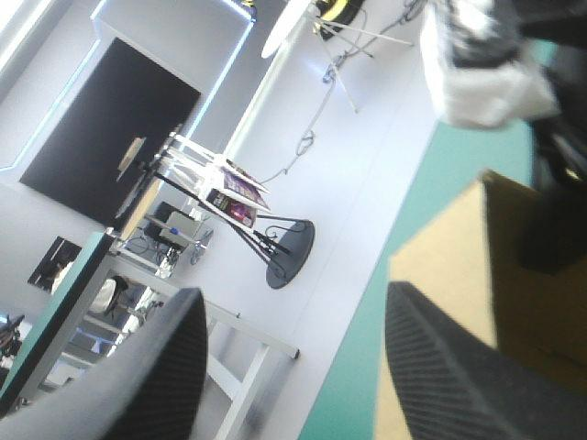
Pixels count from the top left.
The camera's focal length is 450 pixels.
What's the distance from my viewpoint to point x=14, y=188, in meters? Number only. 3.23
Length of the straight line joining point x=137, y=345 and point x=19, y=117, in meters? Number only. 3.73
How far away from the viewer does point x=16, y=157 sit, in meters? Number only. 3.25
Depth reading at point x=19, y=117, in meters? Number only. 3.25
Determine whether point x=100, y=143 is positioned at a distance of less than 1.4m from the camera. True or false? False
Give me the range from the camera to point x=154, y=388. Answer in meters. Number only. 0.08
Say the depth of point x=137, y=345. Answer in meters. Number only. 0.09
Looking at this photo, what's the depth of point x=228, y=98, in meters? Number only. 3.59
